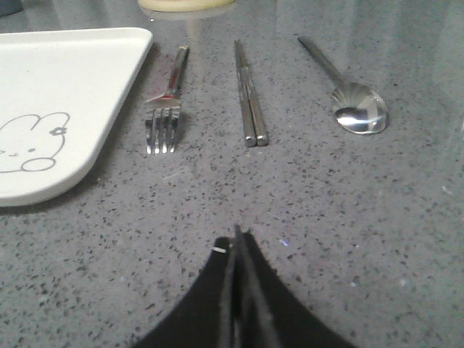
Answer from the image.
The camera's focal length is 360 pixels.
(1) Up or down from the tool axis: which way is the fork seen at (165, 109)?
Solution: Up.
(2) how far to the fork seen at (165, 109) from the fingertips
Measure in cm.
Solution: 15.1cm.
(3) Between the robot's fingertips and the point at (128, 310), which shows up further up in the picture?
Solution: The robot's fingertips.
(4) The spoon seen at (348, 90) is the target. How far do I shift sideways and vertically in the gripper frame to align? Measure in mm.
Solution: Right by 86mm, up by 29mm.
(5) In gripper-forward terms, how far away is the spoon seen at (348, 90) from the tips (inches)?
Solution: 7.1in.
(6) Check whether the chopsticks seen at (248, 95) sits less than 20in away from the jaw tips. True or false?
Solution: True.
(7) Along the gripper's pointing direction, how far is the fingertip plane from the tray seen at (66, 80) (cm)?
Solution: 22.3cm.
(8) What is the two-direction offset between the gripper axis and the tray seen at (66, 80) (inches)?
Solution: Left by 5.8in, up by 1.2in.
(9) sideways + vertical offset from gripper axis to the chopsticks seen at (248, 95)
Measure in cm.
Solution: Right by 1.0cm, up by 2.5cm.
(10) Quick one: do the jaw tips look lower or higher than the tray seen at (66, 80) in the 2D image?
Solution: Lower.
